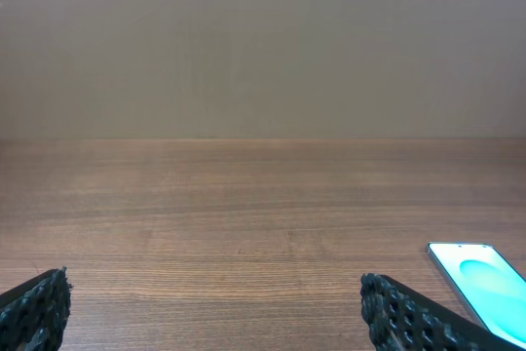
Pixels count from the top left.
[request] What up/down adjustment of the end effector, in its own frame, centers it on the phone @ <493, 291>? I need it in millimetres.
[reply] 156 down
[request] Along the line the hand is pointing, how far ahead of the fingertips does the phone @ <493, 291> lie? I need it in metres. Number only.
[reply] 0.149
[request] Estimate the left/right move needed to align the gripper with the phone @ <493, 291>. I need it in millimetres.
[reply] 258 to the right
